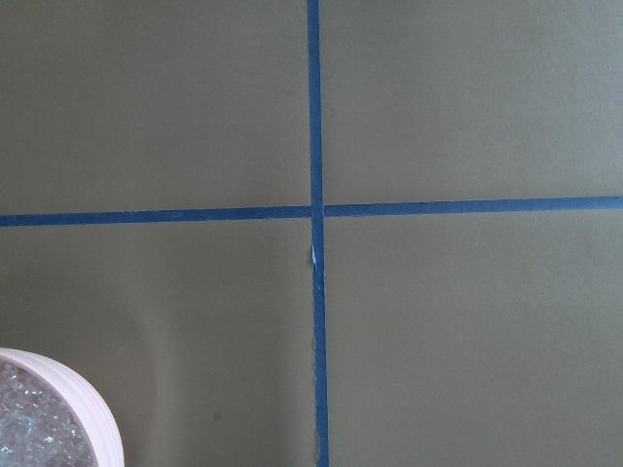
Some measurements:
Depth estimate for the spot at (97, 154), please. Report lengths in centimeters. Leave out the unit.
39.7

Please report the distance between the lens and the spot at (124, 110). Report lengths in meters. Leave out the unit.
0.399

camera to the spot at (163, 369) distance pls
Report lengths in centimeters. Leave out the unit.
38.0

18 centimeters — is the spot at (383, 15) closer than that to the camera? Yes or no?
no

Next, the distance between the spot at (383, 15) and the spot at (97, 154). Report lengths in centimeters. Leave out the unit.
27.9

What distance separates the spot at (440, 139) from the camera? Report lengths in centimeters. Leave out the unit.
38.3

